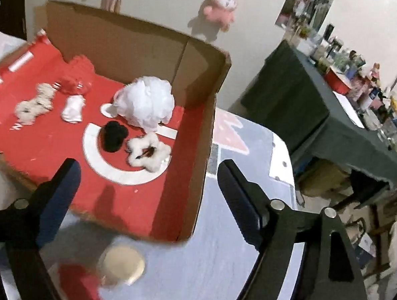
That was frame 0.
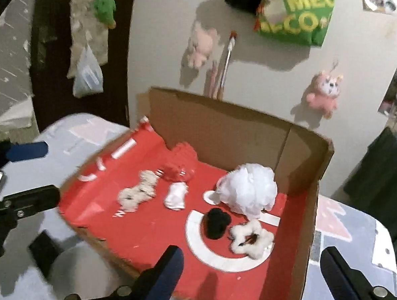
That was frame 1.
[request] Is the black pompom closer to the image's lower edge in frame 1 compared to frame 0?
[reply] yes
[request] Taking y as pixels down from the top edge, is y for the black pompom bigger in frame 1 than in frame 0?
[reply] yes
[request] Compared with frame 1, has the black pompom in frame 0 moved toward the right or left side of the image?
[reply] left
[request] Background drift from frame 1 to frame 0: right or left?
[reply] left
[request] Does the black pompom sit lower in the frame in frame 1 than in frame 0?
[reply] yes
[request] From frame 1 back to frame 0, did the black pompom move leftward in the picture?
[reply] yes
